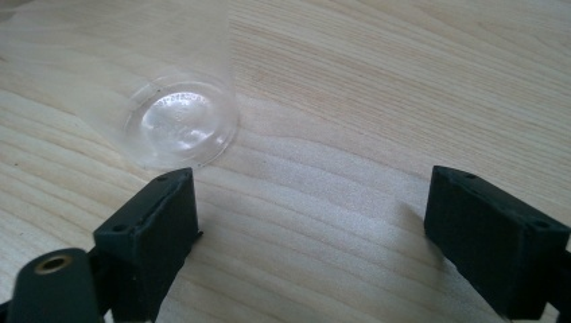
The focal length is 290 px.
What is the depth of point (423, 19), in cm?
15.7
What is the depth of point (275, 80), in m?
0.136
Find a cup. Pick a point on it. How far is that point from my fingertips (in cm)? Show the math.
Where the fingertips would meet: at (308, 184), depth ≈ 11.2 cm
Cup: at (125, 58), depth ≈ 14.3 cm
Forward = object depth − fingertip depth = 14.3 − 11.2 = 3.1 cm
Right of the fingertips ≈ -8.7 cm
Down from the fingertips ≈ -5.9 cm
Straight-line distance = √(forward² + right² + down²) = √(3.1² + (-8.7)² + (-5.9)²) = 11.0 cm
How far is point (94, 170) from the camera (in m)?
0.113
